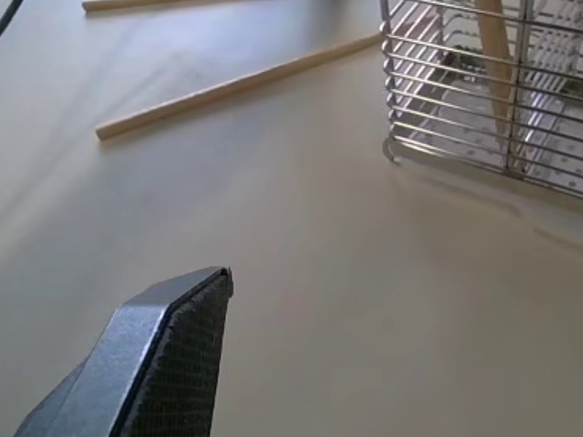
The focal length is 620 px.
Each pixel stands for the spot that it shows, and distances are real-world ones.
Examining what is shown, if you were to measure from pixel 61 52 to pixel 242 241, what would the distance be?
0.251 m

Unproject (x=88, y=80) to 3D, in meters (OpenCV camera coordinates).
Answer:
(-0.143, -0.097, 0.447)

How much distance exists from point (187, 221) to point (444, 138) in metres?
0.151

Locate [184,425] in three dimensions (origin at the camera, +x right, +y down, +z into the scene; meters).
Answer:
(-0.013, 0.025, 0.075)

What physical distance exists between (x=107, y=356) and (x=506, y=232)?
0.263 m

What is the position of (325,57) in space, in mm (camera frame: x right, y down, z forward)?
(23, -108, 417)

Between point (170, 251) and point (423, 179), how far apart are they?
0.141 metres

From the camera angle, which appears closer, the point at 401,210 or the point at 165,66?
the point at 401,210

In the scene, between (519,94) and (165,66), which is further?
(165,66)

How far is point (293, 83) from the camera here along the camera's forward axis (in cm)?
41.0

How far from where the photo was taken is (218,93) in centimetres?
40.7

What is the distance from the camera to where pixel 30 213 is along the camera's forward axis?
36.8cm

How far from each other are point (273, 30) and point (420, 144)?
167 millimetres

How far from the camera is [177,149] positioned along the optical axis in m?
0.385

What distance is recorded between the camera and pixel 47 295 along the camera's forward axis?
0.326 metres

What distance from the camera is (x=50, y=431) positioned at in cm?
6.1

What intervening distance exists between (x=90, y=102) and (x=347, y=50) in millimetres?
178

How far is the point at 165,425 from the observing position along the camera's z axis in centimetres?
6.9

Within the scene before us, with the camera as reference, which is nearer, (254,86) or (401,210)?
(401,210)

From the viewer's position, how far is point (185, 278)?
9.6 centimetres

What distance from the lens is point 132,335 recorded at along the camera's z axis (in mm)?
73
